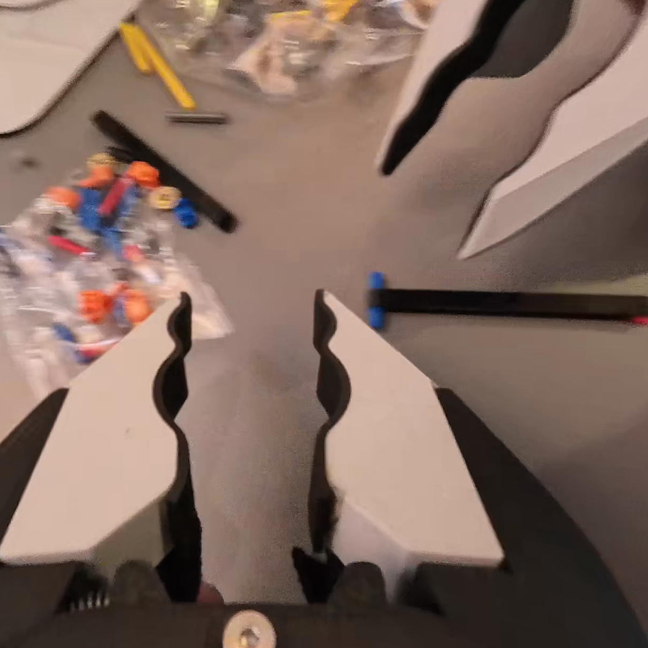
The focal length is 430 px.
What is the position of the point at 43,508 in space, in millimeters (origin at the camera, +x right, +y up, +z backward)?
(-44, -29, -60)

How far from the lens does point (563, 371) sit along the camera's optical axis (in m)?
0.182

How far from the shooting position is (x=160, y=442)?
0.244 feet

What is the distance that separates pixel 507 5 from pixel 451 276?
0.296ft

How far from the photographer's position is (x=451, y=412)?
9.1cm

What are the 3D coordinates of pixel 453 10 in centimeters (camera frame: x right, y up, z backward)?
(3.8, 9.8, -14.9)

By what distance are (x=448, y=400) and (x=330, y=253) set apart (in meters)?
0.115

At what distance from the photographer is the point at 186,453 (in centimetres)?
7.4

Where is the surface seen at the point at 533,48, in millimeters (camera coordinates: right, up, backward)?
(73, 100, -178)

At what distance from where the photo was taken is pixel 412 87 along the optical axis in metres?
0.160

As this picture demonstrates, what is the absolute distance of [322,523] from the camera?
74 millimetres

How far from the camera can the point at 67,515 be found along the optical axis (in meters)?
0.060

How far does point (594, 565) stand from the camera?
6.6cm

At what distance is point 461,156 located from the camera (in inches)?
8.33
